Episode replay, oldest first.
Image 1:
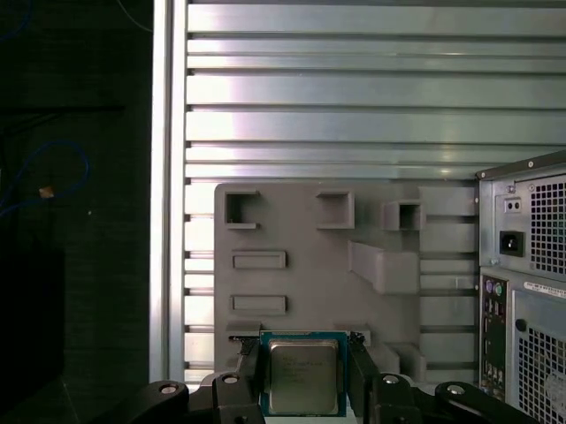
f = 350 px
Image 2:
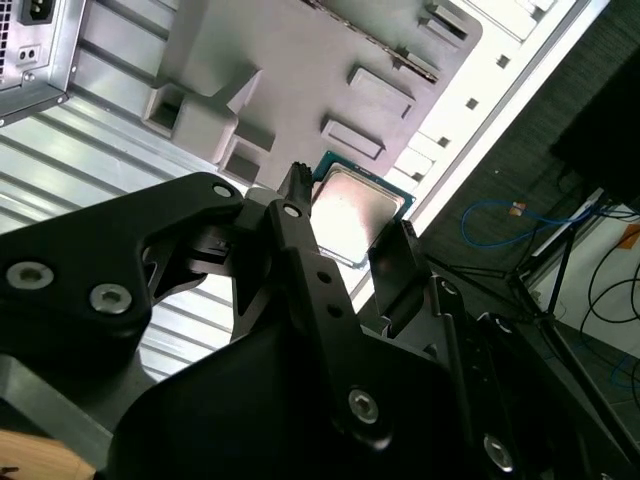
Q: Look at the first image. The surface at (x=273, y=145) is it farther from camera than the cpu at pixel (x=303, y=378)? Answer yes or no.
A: Yes
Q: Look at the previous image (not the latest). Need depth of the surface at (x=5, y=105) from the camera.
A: Its depth is about 1.215 meters.
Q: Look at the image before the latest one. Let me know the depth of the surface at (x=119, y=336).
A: The depth is 1.206 meters.
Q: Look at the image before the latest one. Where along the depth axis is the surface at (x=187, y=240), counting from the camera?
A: I'd say 0.378 meters.
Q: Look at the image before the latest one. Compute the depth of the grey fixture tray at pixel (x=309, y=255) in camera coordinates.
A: Close to 0.370 meters.
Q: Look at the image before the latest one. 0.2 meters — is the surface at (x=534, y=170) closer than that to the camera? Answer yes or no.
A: No
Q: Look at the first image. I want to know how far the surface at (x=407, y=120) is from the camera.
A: I'd estimate 0.380 meters.
